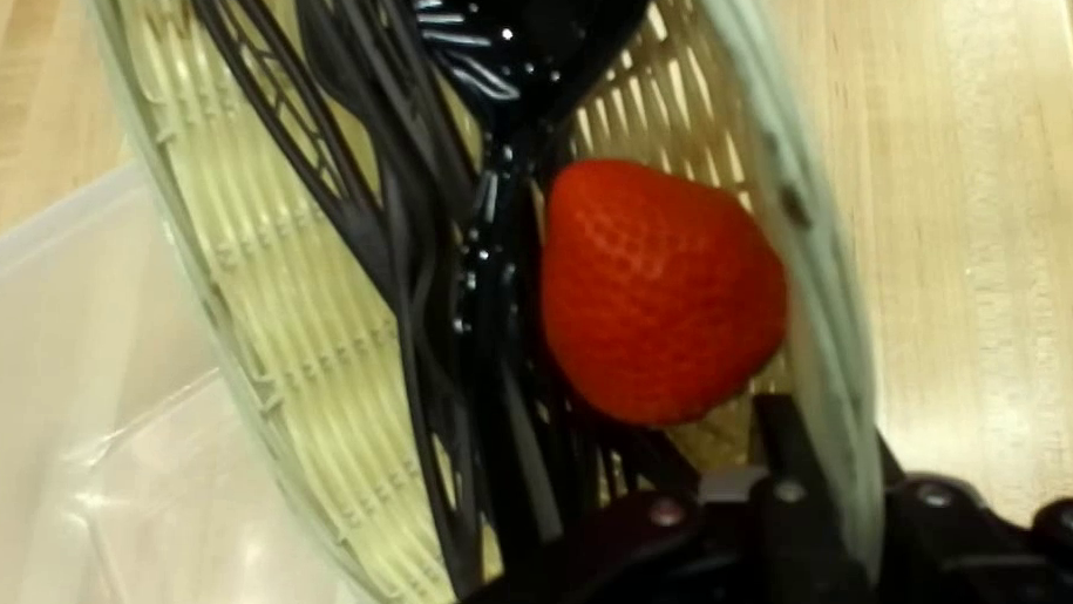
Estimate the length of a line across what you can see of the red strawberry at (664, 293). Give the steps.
True size: about 4.8 cm
Edges: (657, 429), (671, 173)
Size in the image = sqrt((671 - 657)^2 + (429 - 173)^2) = 256 px
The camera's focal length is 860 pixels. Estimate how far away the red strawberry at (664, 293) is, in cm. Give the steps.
Distance from the camera = focal length * true size / size in the image = 860 * 4.8 / 256 = 16.1 cm
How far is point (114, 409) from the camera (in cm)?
36.1
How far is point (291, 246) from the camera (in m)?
0.215
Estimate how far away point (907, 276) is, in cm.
32.8
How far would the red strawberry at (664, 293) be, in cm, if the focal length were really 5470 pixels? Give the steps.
Distance from the camera = focal length * true size / size in the image = 5470 * 4.8 / 256 = 102.6 cm
